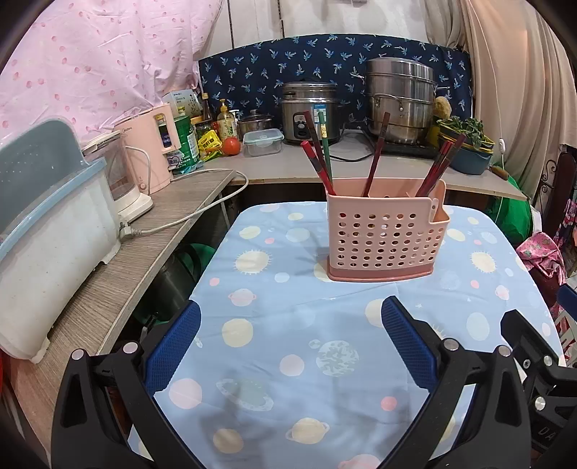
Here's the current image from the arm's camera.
- Depth comparison between the tablecloth at (289,361) and the spot at pixel (233,289): which is farther?
- The spot at pixel (233,289).
- Is the gap between the camera and the pink utensil caddy at (386,238) smaller than 410 millimetres?
- Yes.
- Does the spot at pixel (331,85) lie beyond 400 millimetres of the camera?
- Yes.
- Work out how far the spot at pixel (384,68) is from the camera's viewpoint. (Unit: mm)
- 549 millimetres.
